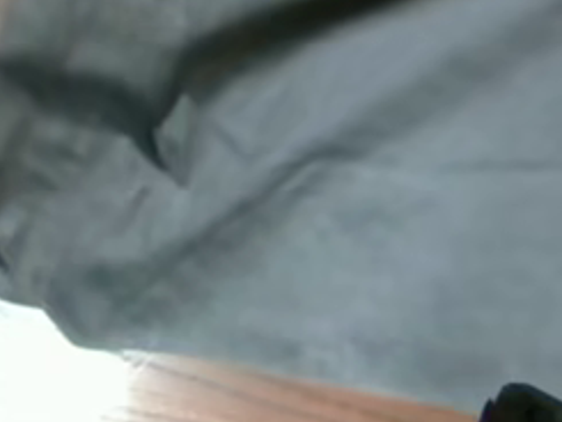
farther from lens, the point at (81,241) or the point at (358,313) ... point at (358,313)
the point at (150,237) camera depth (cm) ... 27.3
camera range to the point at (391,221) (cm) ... 29.3
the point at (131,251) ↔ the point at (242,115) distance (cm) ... 6.4
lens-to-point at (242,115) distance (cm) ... 26.3
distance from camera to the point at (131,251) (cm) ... 27.3
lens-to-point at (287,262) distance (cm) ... 29.0
